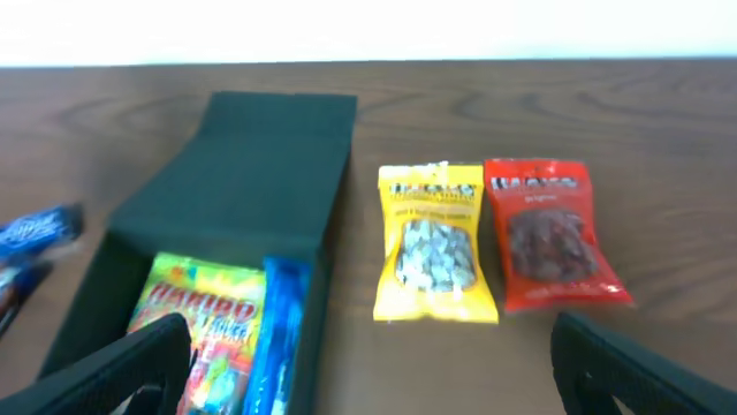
What's the horizontal offset of the red packet located at 551,235 from the tool tip in this view (centimetres)?
Something like 17.9 cm right.
How far apart are the jaw tips and the yellow packet located at 435,241 (centimetres)?
My estimate: 28.1 cm.
